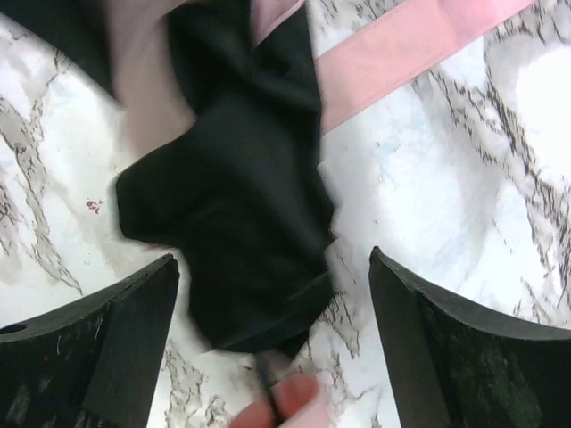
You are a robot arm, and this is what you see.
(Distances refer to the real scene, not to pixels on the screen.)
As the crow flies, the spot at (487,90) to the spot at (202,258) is 14.5 cm.
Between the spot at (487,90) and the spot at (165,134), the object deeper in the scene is the spot at (487,90).
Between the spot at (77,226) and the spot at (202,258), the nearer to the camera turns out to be the spot at (202,258).
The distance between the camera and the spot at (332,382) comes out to 19.0 cm.
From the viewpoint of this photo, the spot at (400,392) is 11.1 cm away.
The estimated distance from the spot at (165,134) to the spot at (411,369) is 9.8 cm.
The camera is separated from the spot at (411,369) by 10.1 cm.
